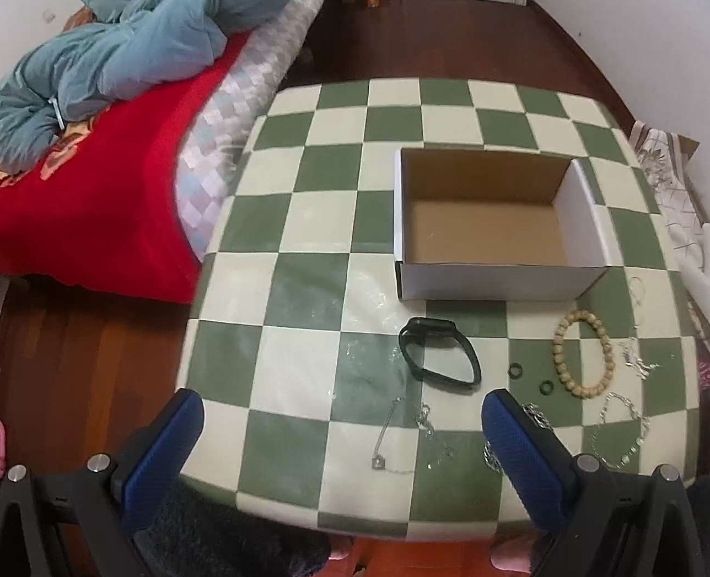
The z-distance from the camera to the surface at <530, 402> is 0.251 meters.
The distance from the camera to the green-and-cream checkered bench at <317, 227> is 0.354 meters.
The nearer to the camera, of the surface at <225, 480> and the surface at <429, 533>, is the surface at <429, 533>.
A straight line from the small pendant at <378, 463> to the green-and-cream checkered bench at <317, 227> would be 0.240 meters long.
As far as I can tell, the surface at <542, 242> is 0.307 meters from the camera.
